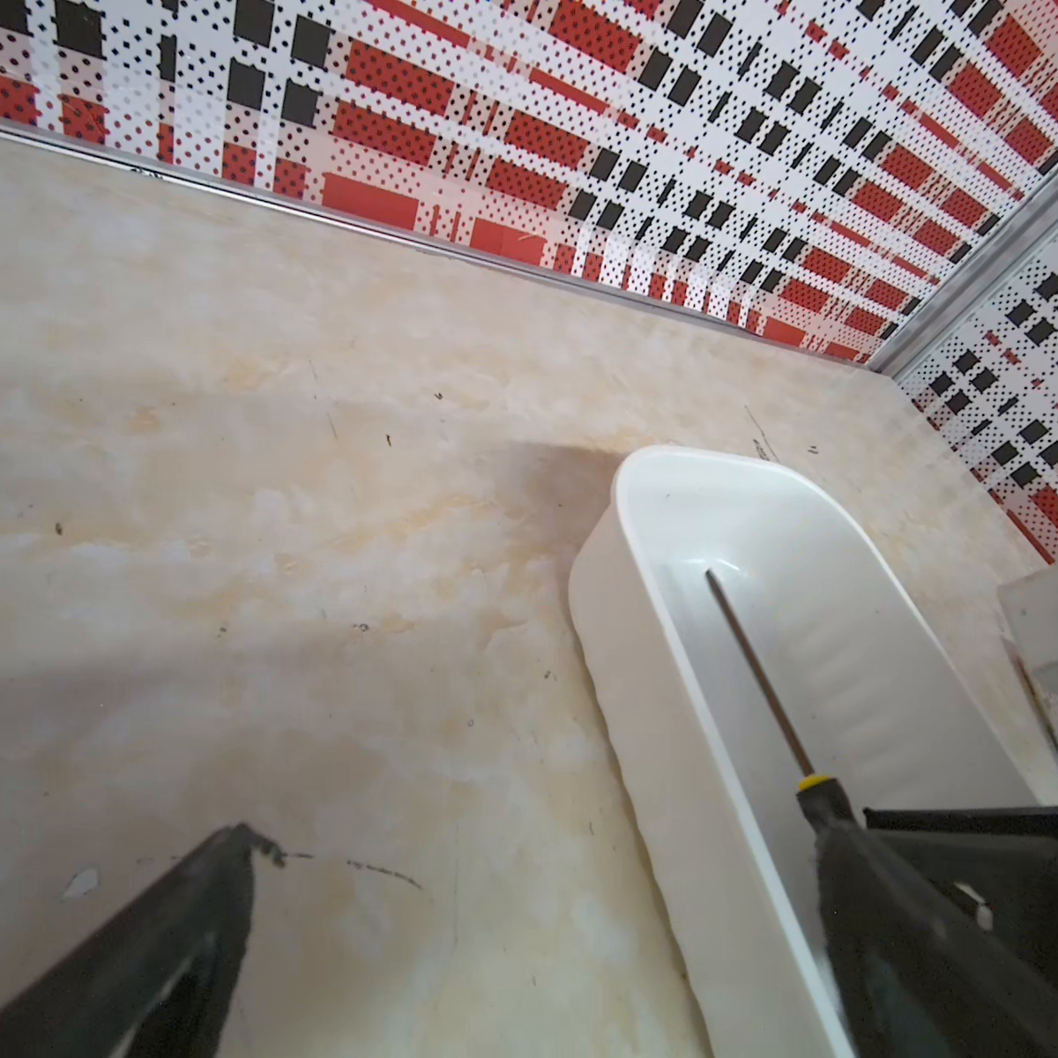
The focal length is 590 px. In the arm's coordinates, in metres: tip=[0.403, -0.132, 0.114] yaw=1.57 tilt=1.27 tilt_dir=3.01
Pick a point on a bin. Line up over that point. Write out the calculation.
Bin: pixel (641, 659)
Where the gripper would land: (369, 991)
Offset right in the picture ≈ 0.075 m
Offset up in the picture ≈ 0.092 m
Picture right, in the arm's axes = (cos(yaw), sin(yaw)) = (cos(1.57), sin(1.57)) = (0.001, 1.000)
Picture up, in the arm's axes = (-sin(yaw), cos(yaw)) = (-1.000, 0.001)
Move = offset right × picture right + offset up × picture up = 0.075 × (0.001, 1.000) + 0.092 × (-1.000, 0.001) = (-0.092, 0.075) m
Goal = tip + move = (0.403, -0.132) + (-0.092, 0.075) = (0.311, -0.057) m
Length of the move = √((-0.092)² + 0.075²) = 0.119 m
Lined up already (within 0.02 m)? 0.119 ≥ 0.02, so no
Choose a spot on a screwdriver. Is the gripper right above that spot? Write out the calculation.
Screwdriver: pixel (760, 676)
Where the gripper would land: (369, 991)
Offset right in the picture ≈ 0.178 m
Offset up in the picture ≈ 0.132 m
Picture right, in the arm's axes = (cos(yaw), sin(yaw)) = (cos(1.57), sin(1.57)) = (0.001, 1.000)
Picture up, in the arm's axes = (-sin(yaw), cos(yaw)) = (-1.000, 0.001)
Move = offset right × picture right + offset up × picture up = 0.178 × (0.001, 1.000) + 0.132 × (-1.000, 0.001) = (-0.132, 0.178) m
Goal = tip + move = (0.403, -0.132) + (-0.132, 0.178) = (0.271, 0.046) m
Length of the move = √((-0.132)² + 0.178²) = 0.222 m
Lined up (within 0.02 m)? 0.222 ≥ 0.02, so no
